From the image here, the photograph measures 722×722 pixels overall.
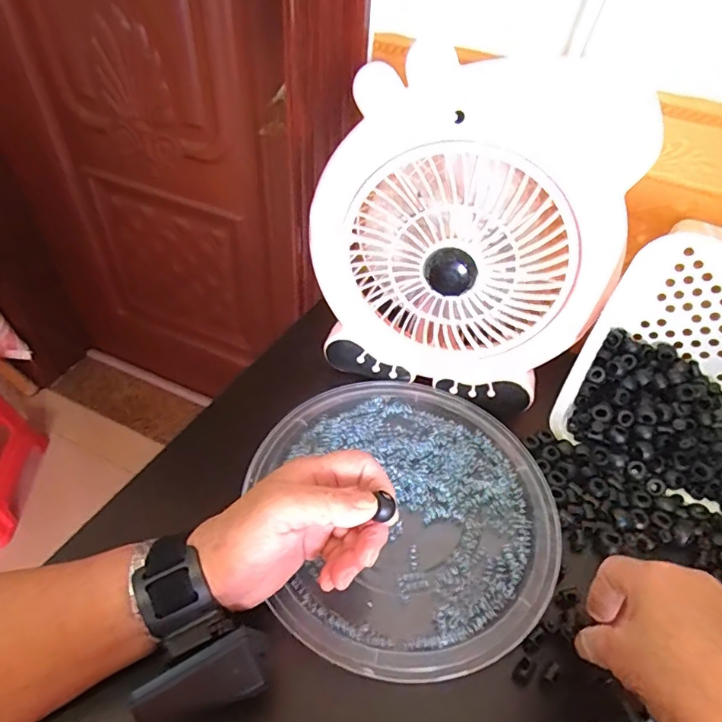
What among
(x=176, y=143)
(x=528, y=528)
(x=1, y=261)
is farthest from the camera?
(x=1, y=261)

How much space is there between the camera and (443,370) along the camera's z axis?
1.531ft

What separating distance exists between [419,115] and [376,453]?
263mm

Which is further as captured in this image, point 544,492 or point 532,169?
point 544,492

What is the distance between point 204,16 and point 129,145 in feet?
1.092

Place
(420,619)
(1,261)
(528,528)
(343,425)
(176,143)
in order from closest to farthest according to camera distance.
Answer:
(420,619), (528,528), (343,425), (176,143), (1,261)

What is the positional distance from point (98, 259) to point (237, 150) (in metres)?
0.669

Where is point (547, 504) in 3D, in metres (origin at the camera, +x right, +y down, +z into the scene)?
(0.149, 0.115, 0.397)

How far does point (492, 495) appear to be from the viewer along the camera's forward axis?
1.321 ft

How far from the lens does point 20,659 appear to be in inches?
10.14

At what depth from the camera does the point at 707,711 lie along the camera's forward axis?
21.7 cm

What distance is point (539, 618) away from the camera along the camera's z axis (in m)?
0.331

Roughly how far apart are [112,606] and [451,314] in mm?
313

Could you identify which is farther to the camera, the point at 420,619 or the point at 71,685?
the point at 420,619

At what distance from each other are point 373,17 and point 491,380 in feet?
1.099

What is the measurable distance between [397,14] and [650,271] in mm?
326

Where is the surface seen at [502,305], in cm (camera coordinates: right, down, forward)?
(11.7, -4.6, 41.1)

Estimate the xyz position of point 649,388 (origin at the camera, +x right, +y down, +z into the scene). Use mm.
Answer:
(261, 25, 450)

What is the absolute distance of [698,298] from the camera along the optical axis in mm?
440

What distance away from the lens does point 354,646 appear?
0.317m

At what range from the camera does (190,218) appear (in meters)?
0.981

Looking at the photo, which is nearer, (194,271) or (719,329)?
(719,329)

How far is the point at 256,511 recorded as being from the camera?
0.271 meters
